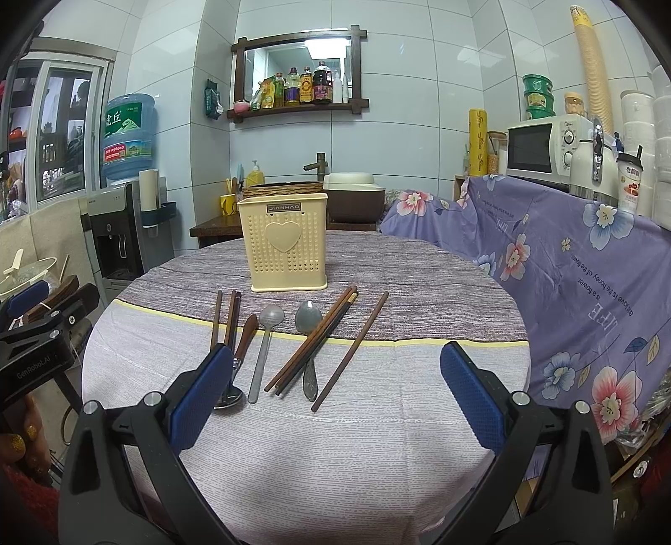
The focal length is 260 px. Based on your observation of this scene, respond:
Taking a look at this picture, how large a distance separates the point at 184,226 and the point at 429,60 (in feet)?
5.246

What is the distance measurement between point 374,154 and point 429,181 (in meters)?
0.342

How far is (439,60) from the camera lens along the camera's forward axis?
3.364ft

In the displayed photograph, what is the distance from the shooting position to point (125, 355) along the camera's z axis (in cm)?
25.1

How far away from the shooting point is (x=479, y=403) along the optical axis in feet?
0.225

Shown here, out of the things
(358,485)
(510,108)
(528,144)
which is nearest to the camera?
(358,485)

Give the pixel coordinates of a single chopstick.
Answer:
(350,352)

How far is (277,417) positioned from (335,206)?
0.829 metres

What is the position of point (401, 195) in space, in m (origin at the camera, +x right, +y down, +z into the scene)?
(0.261, -0.299, 0.964)

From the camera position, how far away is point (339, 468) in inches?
6.01

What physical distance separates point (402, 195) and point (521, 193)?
46.6 centimetres

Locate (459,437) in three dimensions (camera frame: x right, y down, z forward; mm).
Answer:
(104, 142, 166)

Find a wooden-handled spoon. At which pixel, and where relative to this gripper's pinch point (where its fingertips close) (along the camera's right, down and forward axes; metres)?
(243, 344), offset (-0.114, 0.053, 0.163)

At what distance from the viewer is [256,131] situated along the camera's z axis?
1.259 metres

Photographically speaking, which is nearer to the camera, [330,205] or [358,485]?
[358,485]

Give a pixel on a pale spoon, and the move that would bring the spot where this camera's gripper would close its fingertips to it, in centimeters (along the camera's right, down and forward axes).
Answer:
(264,352), offset (-8.5, 6.0, 15.8)

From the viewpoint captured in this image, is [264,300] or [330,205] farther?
[330,205]

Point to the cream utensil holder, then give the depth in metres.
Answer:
[285,247], 0.408 metres

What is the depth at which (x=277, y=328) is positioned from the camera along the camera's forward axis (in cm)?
33.5

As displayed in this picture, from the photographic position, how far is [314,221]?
1.294ft

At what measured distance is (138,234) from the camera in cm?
83.1

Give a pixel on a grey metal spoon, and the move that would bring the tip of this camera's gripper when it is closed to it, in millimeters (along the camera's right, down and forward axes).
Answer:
(307,328), offset (-37, 38, 194)
